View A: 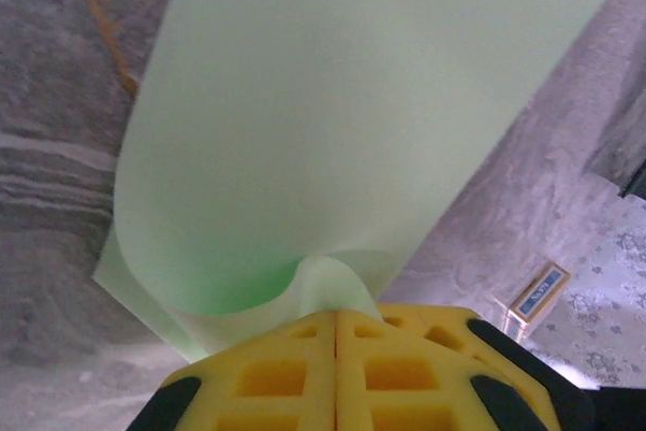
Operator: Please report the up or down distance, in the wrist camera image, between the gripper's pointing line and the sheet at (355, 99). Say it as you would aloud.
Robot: Up fifty millimetres.
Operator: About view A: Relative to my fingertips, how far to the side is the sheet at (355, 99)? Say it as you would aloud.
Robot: Right four millimetres.
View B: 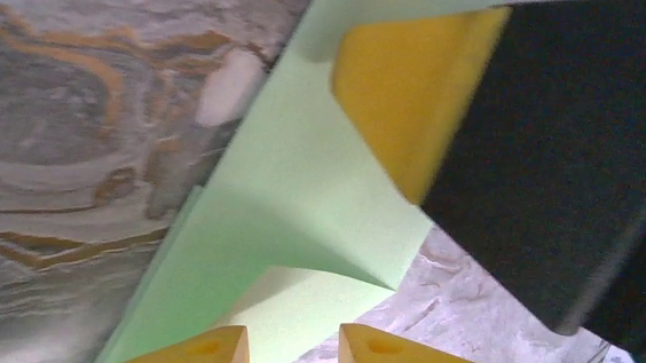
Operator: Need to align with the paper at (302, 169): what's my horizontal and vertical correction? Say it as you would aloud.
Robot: Right three millimetres / up twenty-one millimetres.
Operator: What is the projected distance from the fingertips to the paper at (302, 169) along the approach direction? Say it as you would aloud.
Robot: Forty-four millimetres.
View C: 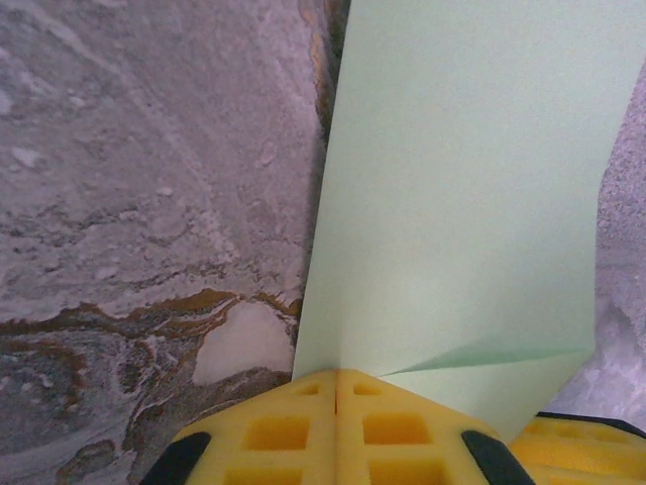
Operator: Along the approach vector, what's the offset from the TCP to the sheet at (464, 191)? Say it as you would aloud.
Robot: Twenty millimetres.
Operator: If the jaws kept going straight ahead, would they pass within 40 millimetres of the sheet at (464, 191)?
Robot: No.
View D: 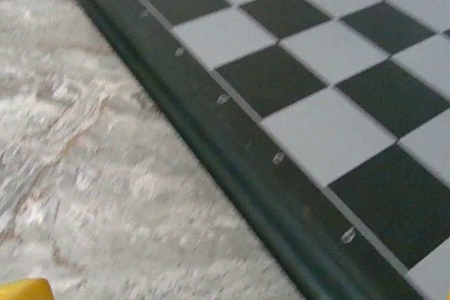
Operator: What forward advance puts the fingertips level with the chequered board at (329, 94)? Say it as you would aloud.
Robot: One hundred three millimetres.
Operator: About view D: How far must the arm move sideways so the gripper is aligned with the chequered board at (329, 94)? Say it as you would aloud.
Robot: Right thirty-six millimetres.
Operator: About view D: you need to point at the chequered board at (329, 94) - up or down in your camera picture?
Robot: Up.
